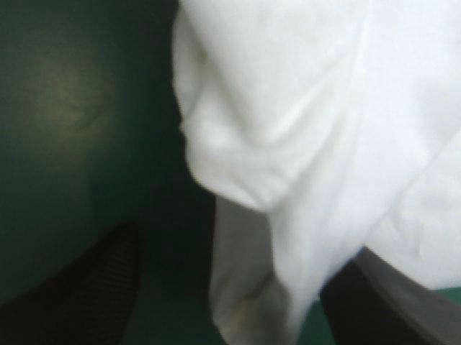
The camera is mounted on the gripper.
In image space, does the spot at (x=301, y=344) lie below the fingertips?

yes

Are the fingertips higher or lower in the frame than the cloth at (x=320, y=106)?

lower

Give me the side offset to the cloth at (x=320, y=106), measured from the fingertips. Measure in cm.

2 cm right

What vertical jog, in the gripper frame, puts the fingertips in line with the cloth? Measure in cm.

6 cm up

